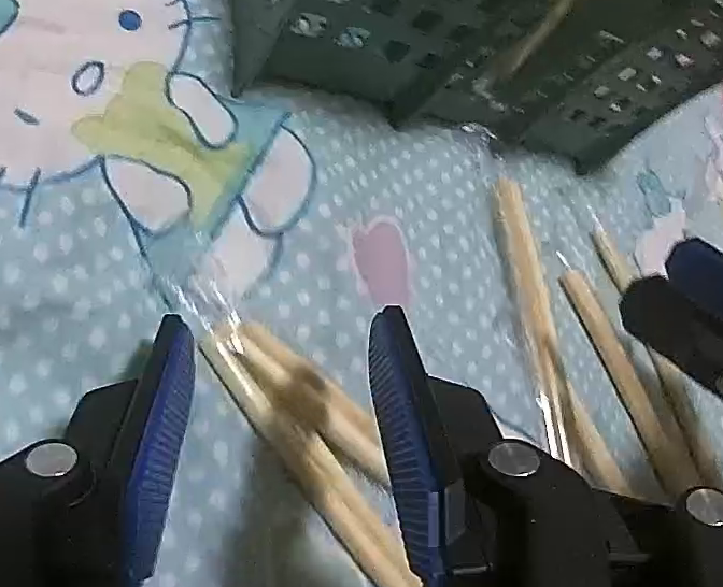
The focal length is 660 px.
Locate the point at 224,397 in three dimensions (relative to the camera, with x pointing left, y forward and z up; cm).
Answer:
(2.9, 14.0, -2.3)

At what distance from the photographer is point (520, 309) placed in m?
0.21

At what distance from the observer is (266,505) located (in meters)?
0.14

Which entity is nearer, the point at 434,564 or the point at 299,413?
the point at 434,564

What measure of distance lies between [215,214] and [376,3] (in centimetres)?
6.9

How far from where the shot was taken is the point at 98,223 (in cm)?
13.4

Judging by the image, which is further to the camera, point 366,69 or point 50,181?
point 366,69

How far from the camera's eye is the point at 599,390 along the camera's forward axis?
0.22 metres

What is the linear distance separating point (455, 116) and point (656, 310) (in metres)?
0.10

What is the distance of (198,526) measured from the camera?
4.95 inches

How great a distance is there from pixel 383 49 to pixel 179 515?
13.4 cm

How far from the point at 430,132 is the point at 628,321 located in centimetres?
9.2

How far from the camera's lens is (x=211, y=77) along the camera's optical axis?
169 millimetres

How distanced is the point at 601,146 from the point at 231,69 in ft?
0.55

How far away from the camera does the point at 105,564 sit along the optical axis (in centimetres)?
6.7

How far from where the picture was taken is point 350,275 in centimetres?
17.2

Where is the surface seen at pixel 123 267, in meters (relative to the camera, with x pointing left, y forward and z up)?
(0.050, 0.135, 0.005)

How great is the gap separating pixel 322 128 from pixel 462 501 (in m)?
0.13

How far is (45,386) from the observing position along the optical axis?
4.58 inches

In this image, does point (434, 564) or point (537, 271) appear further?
point (537, 271)

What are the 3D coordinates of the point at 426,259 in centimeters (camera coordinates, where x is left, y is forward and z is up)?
(-1.9, 19.2, 1.0)

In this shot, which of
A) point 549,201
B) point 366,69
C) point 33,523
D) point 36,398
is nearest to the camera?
point 33,523

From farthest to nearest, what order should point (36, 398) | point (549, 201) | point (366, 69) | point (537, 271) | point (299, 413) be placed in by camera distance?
1. point (549, 201)
2. point (537, 271)
3. point (366, 69)
4. point (299, 413)
5. point (36, 398)
